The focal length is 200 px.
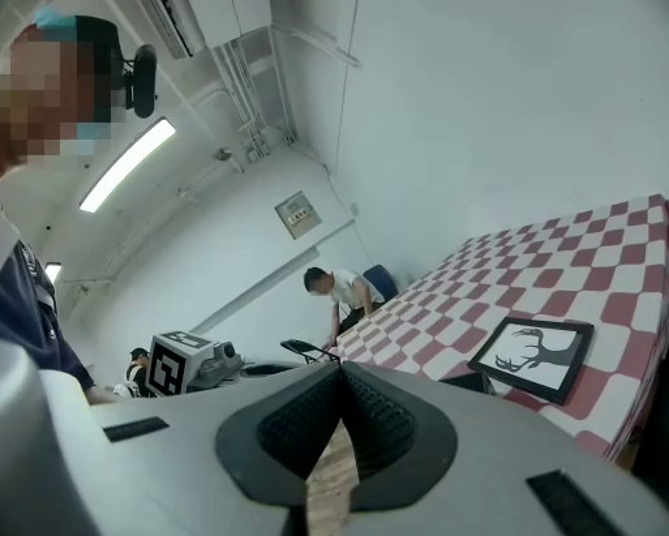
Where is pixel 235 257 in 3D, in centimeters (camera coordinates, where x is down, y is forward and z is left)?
(-14.3, 260.6, 138.7)

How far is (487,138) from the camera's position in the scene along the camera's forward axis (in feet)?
1.950

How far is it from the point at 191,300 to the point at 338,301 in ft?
7.256

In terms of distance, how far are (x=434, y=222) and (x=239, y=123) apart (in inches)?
98.11

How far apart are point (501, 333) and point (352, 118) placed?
1677mm

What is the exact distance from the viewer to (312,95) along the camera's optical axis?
1.557 m

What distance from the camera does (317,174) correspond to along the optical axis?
270.8 cm

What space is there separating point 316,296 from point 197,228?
202.2cm

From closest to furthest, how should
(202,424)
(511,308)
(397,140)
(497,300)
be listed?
(202,424) → (511,308) → (497,300) → (397,140)

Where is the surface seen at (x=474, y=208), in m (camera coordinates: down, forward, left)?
(-0.324, 0.899, -0.751)

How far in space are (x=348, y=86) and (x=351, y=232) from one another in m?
1.825

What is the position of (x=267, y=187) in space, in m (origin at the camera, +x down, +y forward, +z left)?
(-1.161, 2.653, 0.964)

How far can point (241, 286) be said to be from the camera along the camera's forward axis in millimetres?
2605

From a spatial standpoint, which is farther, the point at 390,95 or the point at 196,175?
the point at 196,175

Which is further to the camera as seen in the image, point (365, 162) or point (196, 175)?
point (196, 175)

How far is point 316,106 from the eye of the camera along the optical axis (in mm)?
1643

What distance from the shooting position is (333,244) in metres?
2.715

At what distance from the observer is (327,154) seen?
223.8 cm

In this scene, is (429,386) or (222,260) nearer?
(429,386)

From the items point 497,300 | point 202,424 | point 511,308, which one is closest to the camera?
point 202,424

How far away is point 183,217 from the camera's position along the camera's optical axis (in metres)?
2.556

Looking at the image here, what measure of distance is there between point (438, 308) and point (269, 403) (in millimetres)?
700

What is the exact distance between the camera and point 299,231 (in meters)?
2.676
